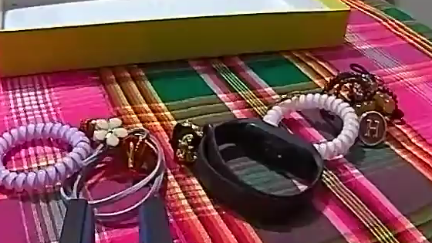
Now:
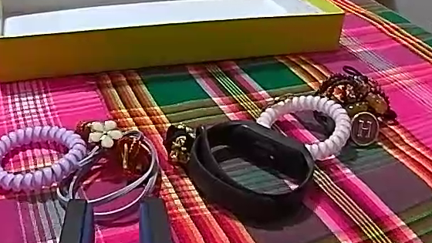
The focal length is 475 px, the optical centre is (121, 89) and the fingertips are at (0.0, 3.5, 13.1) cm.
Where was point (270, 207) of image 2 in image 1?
[279, 209]
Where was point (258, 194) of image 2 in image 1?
[266, 195]
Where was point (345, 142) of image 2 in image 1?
[353, 141]
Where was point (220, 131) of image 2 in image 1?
[228, 129]
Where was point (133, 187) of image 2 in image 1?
[138, 187]
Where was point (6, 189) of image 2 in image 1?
[8, 188]
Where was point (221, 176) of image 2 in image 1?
[229, 176]
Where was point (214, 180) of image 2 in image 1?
[221, 180]
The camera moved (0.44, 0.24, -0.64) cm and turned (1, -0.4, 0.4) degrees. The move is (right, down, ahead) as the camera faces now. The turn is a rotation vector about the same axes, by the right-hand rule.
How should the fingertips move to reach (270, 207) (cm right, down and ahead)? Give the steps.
In image 1: (279, 209)
Lens distortion: too large to triangulate
Depth ≈ 20.5 cm
Right of the camera ≈ 6.8 cm
Down from the camera ≈ 5.4 cm
Offset = (right, down, depth) − fingertips = (6.8, 5.4, 20.5) − (0.0, 3.5, 13.1) = (6.8, 1.9, 7.4) cm
Is that point where the fingertips would close? no
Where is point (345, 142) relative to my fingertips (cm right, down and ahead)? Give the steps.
In image 1: (353, 141)
Lens distortion: too large to triangulate
Depth ≈ 24.3 cm
Right of the camera ≈ 12.5 cm
Down from the camera ≈ 2.9 cm
Offset = (right, down, depth) − fingertips = (12.5, 2.9, 24.3) − (0.0, 3.5, 13.1) = (12.5, -0.6, 11.2) cm
Is that point where the fingertips would close? no
